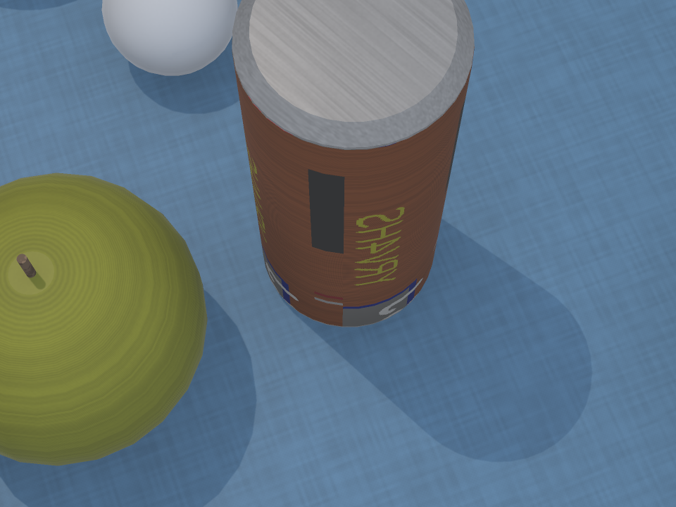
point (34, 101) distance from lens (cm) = 42
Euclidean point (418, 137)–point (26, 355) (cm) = 11
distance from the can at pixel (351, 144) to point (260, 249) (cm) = 14
